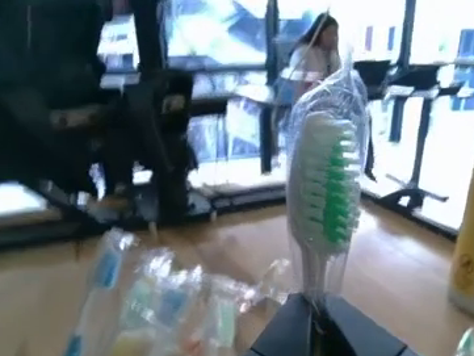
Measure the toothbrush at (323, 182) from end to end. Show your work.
Physical span ~ 4.2 cm
Opposite edges: (323, 112), (323, 294)
Span in pixels = 294 - 112 = 182 px
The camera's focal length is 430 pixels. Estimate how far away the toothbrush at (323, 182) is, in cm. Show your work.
Depth = focal length * physical span / span in pixels = 430 * 4.2 / 182 = 9.9 cm
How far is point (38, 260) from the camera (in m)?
0.600
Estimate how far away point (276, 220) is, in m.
0.755
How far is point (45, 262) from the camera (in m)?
0.597
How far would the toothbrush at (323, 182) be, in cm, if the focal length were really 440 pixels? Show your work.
Depth = focal length * physical span / span in pixels = 440 * 4.2 / 182 = 10.2 cm
